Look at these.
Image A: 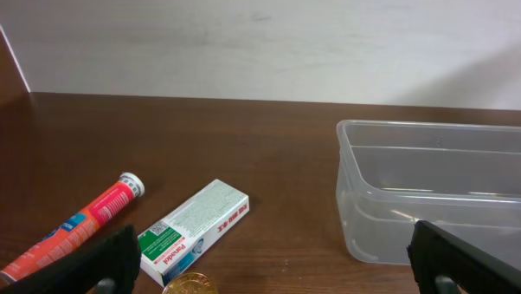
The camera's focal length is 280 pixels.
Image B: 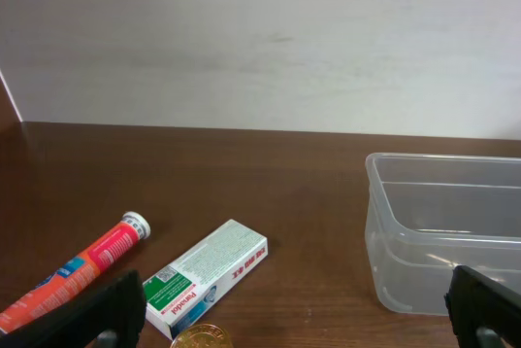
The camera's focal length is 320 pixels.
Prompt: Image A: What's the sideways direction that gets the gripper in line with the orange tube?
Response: Left

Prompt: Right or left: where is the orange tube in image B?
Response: Left

